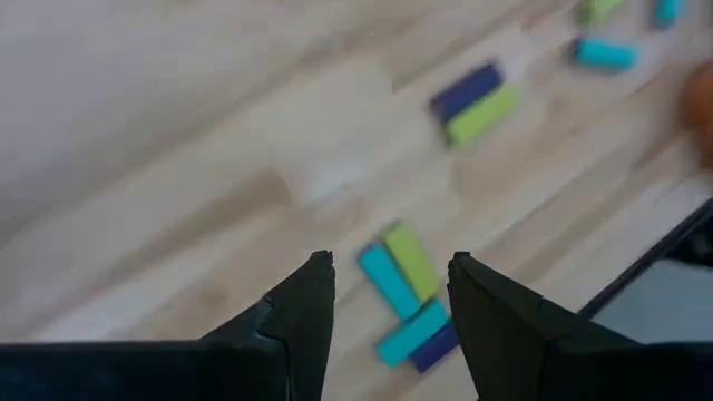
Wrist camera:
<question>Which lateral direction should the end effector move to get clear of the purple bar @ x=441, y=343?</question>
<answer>left</answer>
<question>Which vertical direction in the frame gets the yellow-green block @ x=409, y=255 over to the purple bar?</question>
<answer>down</answer>
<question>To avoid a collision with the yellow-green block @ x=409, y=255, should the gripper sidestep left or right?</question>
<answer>left</answer>
